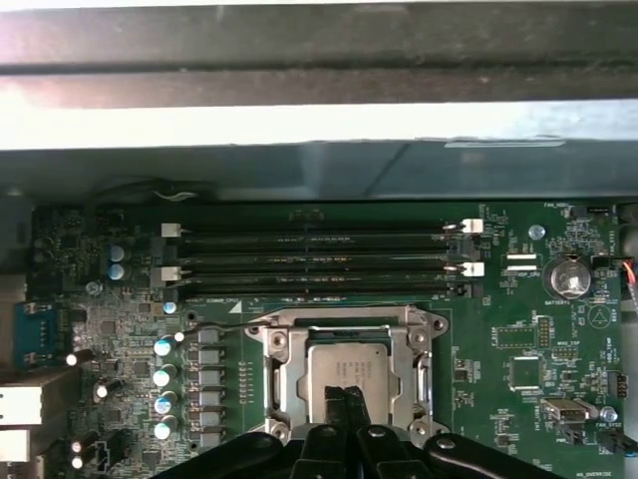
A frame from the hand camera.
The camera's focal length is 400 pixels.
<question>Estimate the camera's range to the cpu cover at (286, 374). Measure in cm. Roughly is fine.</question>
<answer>Maybe 19cm.</answer>
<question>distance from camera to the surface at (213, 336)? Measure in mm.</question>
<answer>It's about 194mm away.</answer>
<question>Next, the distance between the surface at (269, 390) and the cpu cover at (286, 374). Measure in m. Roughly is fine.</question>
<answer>About 0.01m, straight-line.</answer>
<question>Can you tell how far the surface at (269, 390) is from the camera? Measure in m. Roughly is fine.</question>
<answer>Roughly 0.19m from the viewpoint.</answer>
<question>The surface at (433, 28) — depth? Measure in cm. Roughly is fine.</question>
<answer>Looks like 5cm.</answer>
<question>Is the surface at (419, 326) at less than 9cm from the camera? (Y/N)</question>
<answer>N</answer>
